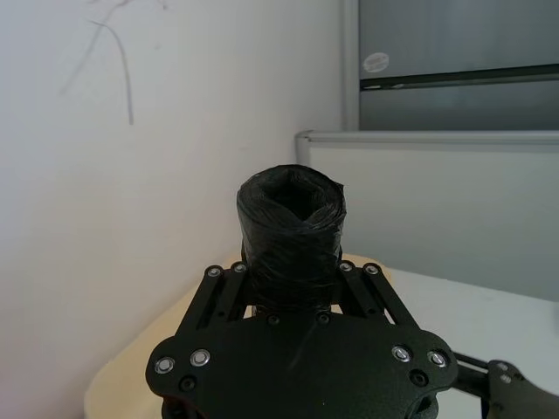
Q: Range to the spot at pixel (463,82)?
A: The depth is 933 millimetres.
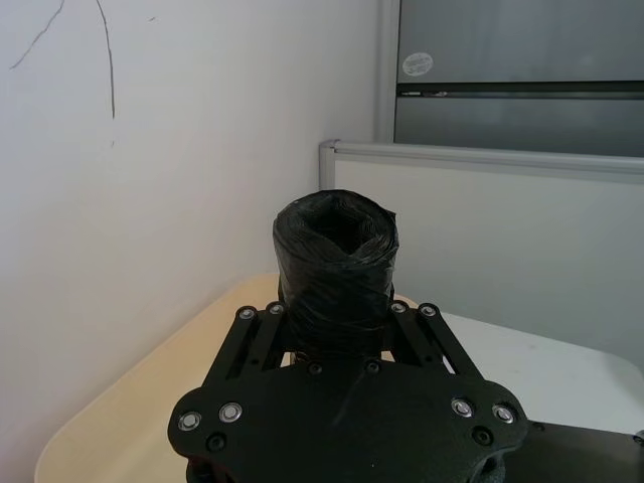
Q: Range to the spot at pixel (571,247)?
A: The depth is 643 millimetres.
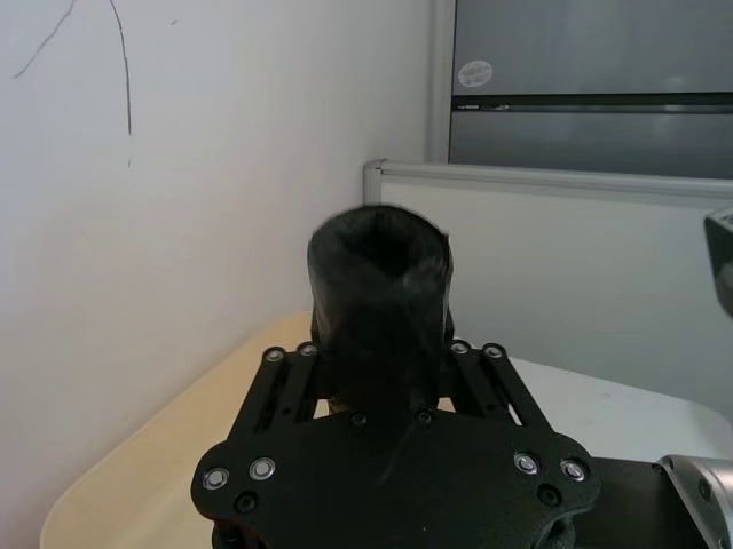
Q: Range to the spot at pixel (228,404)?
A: The depth is 459 millimetres.
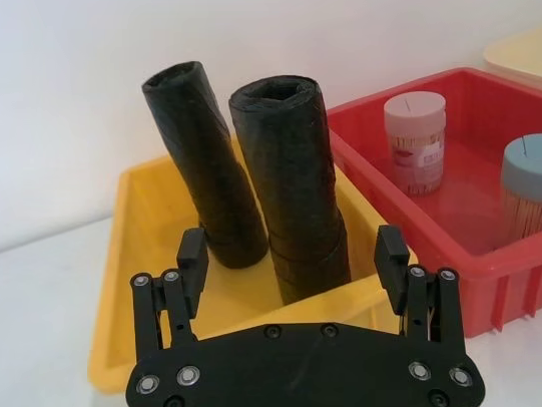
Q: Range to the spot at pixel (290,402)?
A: The depth is 91 millimetres.
